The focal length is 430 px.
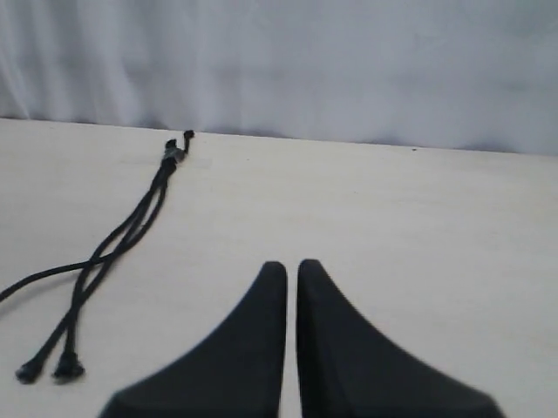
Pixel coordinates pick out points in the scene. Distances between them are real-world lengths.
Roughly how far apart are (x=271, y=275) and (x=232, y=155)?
59.6 cm

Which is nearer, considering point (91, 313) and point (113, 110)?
point (91, 313)

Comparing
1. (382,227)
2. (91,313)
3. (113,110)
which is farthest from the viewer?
(113,110)

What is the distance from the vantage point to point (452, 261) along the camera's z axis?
0.483 m

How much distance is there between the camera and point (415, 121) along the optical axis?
2.349ft

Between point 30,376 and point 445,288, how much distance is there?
0.386 m

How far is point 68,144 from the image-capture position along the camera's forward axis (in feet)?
2.310

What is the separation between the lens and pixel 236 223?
0.533 metres

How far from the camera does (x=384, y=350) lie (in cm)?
7.2

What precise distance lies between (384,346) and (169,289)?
1.277 feet

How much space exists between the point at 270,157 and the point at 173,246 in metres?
0.254

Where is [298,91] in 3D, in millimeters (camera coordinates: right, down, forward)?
(34, -165, 712)

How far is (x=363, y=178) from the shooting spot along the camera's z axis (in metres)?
0.636

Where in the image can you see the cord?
(130, 231)

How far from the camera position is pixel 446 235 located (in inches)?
20.63

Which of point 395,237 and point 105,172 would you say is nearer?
point 395,237

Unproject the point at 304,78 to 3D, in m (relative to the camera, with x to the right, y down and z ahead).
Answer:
(0.043, -0.183, 0.698)

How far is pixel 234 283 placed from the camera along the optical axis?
443mm
